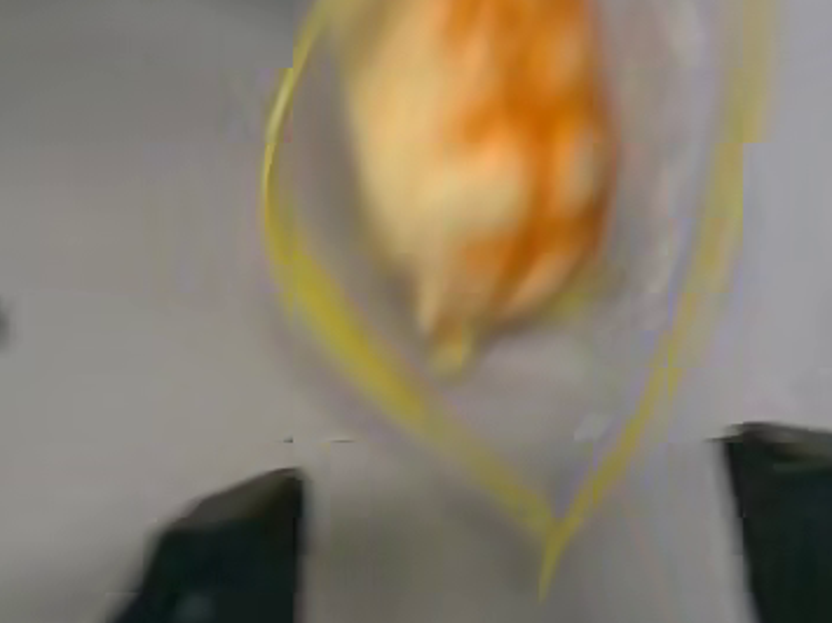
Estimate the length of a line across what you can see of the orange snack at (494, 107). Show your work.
Real size ~ 5.5 cm
Endpoints: (346, 129), (606, 91)
Size in the image = sqrt((606 - 346)**2 + (129 - 91)**2) = 263 px
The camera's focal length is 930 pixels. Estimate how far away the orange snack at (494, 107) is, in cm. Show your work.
Depth = focal length * real size / size in the image = 930 * 5.5 / 263 = 19.4 cm
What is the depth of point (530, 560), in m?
0.18
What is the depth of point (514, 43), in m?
0.18
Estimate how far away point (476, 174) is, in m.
0.18
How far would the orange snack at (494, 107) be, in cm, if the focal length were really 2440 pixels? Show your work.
Depth = focal length * real size / size in the image = 2440 * 5.5 / 263 = 51.0 cm
